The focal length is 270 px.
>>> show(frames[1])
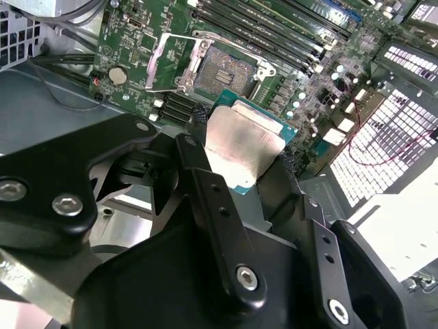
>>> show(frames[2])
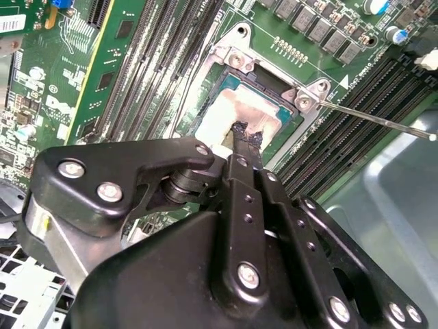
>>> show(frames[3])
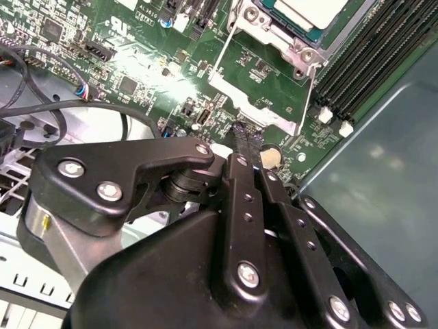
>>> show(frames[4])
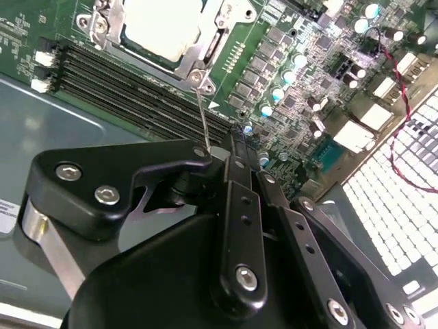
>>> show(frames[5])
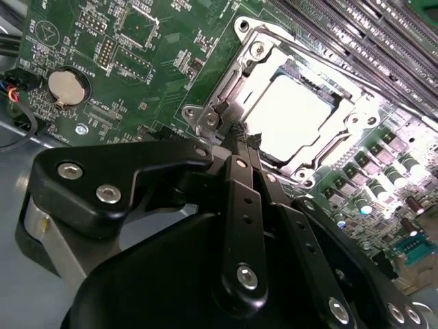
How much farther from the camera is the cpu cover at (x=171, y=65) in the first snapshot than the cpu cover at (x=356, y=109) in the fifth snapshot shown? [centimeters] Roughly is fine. 15cm
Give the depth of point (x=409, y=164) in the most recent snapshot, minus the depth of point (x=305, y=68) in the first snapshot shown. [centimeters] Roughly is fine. -13cm
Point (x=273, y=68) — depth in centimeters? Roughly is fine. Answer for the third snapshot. 19cm
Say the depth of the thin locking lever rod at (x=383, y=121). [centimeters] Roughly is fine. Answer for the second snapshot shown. 11cm
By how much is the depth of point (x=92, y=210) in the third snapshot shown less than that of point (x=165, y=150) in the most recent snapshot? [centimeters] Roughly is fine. 4cm
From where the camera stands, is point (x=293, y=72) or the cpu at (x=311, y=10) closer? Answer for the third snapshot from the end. the cpu at (x=311, y=10)
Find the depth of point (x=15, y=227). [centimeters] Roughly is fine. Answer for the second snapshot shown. 25cm
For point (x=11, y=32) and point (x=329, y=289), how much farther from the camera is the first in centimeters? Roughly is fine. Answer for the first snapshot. 18cm
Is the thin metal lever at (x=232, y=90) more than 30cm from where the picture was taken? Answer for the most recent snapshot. no
